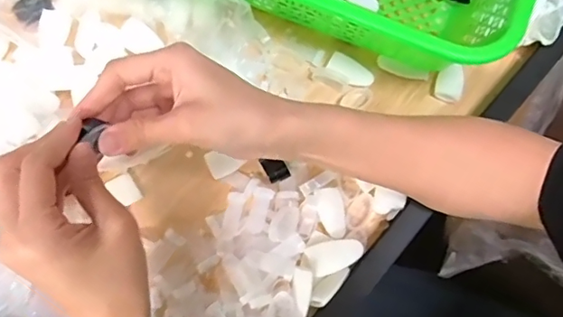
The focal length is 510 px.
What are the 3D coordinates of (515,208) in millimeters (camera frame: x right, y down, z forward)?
(171, 37, 394)

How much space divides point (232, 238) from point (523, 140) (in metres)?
0.227

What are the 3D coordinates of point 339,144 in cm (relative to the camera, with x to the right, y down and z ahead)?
(3.8, -0.9, 34.5)

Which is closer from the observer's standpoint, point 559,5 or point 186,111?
point 186,111

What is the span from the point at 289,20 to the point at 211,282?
251mm

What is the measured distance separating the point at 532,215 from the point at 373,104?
154mm

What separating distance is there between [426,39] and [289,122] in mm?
143

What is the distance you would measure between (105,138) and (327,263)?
19.5 centimetres

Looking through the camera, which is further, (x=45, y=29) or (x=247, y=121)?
(x=45, y=29)

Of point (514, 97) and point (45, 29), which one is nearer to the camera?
point (45, 29)

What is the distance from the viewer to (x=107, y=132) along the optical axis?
0.305 meters

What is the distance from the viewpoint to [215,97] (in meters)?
0.312

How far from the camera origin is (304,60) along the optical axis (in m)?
0.478

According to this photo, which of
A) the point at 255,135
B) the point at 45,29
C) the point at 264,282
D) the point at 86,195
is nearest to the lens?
the point at 86,195

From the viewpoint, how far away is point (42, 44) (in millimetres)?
441

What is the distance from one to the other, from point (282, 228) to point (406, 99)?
170 millimetres

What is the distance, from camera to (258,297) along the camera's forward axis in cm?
38.4

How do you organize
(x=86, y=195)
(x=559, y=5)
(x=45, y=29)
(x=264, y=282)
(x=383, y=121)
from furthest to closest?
1. (x=559, y=5)
2. (x=45, y=29)
3. (x=264, y=282)
4. (x=383, y=121)
5. (x=86, y=195)

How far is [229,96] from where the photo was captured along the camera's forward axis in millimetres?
315

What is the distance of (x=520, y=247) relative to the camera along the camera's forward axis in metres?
0.499

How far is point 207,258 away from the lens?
40.2 centimetres

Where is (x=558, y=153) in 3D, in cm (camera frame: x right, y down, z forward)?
(19.8, -0.3, 38.9)

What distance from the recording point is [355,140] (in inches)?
13.67
